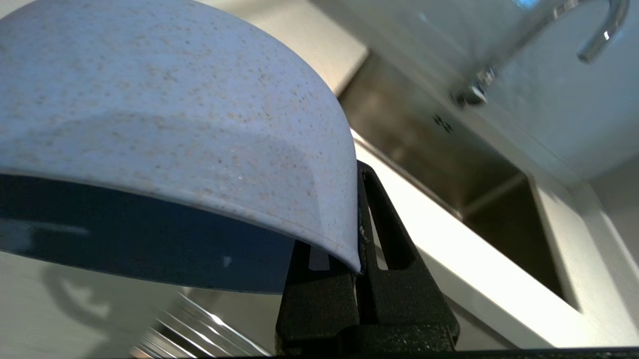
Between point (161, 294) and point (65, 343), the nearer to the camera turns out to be point (65, 343).
